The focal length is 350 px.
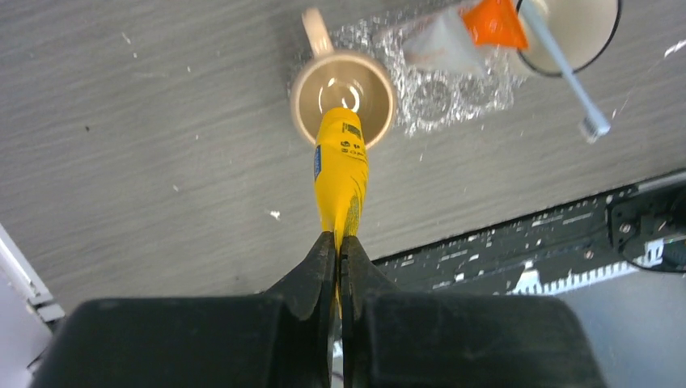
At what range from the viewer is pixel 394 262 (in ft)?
1.533

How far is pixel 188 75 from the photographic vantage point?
1.234 ft

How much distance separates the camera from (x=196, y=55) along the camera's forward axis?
37.0cm

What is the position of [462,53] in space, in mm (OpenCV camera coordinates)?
(79, -94, 230)

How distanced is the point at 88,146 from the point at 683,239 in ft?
2.529

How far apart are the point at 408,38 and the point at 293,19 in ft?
0.447

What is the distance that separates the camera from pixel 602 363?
545mm

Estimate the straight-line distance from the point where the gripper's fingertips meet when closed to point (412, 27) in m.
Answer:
0.228

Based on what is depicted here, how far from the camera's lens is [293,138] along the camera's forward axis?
406 millimetres

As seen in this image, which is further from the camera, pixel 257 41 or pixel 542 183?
pixel 542 183

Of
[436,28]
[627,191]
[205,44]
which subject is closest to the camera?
[436,28]

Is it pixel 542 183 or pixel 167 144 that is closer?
pixel 167 144

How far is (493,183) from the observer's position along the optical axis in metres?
0.436

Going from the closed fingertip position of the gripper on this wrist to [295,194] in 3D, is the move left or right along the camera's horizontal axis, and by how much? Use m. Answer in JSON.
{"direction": "left", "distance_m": 0.055}

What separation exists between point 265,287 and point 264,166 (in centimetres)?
16.8

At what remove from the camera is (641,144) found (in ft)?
1.404

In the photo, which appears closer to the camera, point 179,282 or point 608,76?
point 608,76

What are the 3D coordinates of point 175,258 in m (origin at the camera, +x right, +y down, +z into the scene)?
(-0.216, 0.080, 0.451)

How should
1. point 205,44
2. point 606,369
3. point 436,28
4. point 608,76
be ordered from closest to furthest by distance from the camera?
point 436,28, point 205,44, point 608,76, point 606,369

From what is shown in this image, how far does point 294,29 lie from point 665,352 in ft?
2.360

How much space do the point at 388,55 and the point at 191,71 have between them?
0.214 m

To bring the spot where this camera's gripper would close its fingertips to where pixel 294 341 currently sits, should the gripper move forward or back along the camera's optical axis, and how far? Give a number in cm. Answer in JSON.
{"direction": "back", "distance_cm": 10.4}

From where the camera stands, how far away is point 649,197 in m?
0.444

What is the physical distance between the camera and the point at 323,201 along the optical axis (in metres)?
0.165

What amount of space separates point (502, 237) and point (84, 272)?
1.807ft

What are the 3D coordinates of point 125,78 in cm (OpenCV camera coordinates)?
(-23.4, -12.8, 37.4)

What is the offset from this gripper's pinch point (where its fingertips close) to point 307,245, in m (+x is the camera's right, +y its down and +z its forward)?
(-0.044, 0.046, 0.304)
